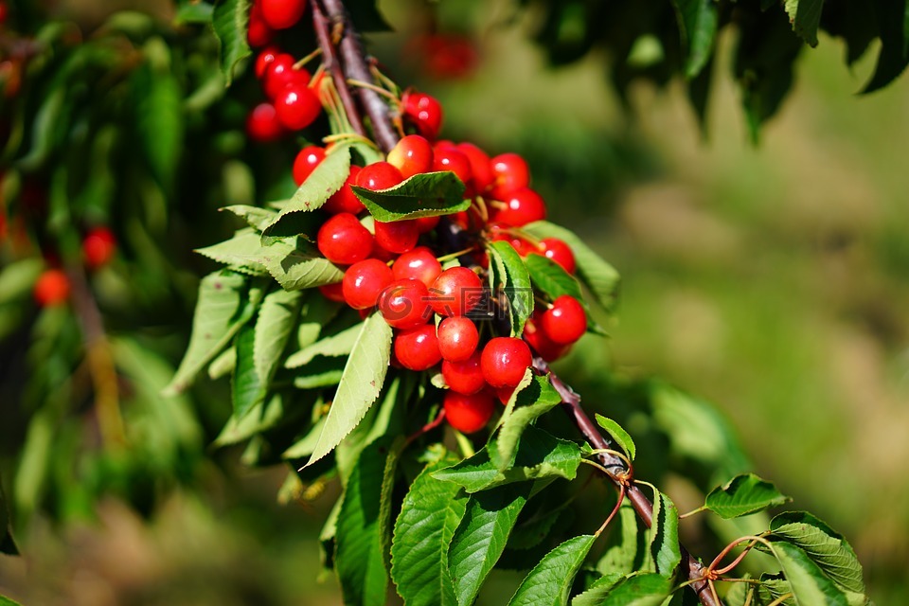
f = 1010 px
Jaw opening for the ripe red fruit at <344, 240> (inches)? Number only.
Answer:
0.8
Estimate depth: the ripe red fruit at <344, 240>. Give it in inches. Number only.
Answer:
14.4
Roughly how far is the green leaf at <357, 383> from the ripe red fruit at <344, 240> in the actual scene (inches)? Number only.
Answer:
2.1
